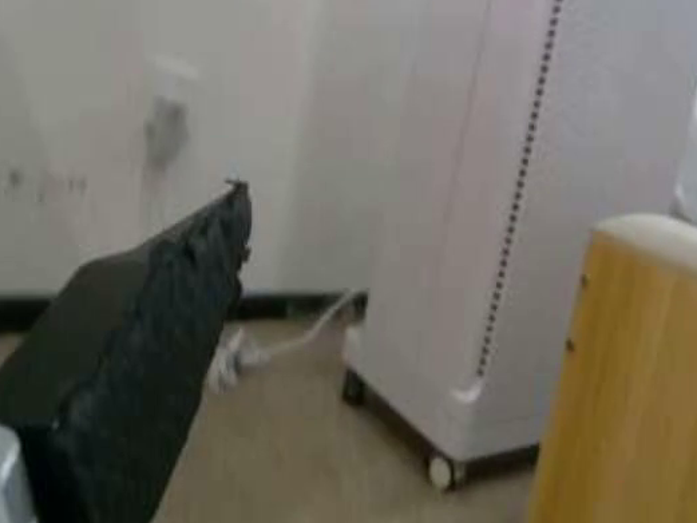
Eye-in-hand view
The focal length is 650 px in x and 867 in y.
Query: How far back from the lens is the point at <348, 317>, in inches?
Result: 64.1
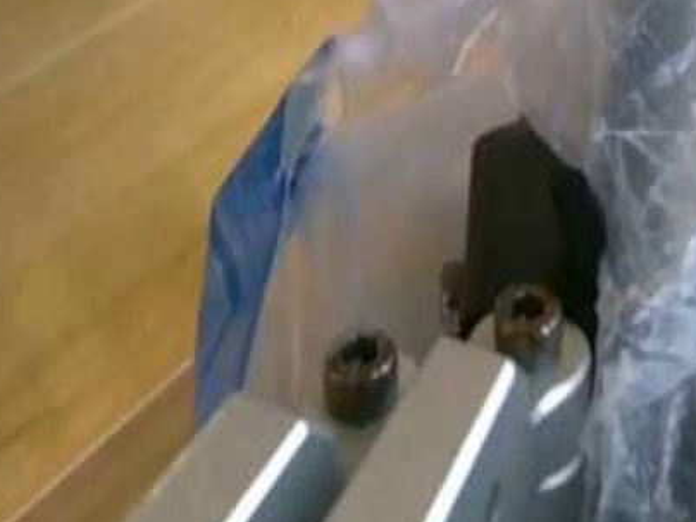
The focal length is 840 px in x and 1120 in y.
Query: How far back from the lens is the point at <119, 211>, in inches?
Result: 14.7
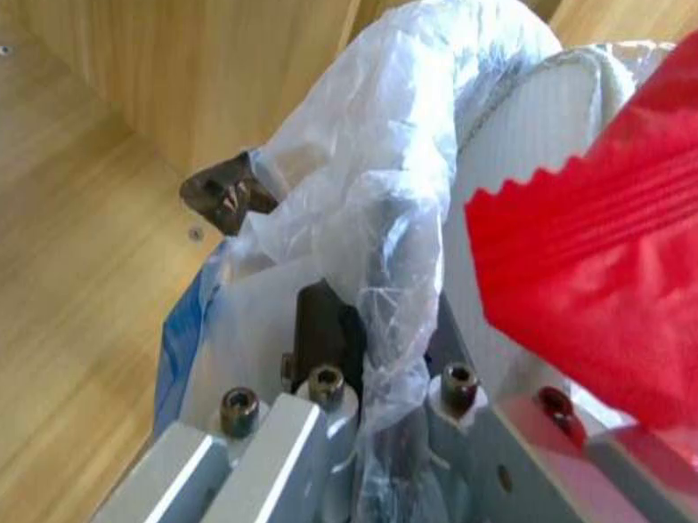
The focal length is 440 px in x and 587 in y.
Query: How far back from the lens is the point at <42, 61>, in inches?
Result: 17.6
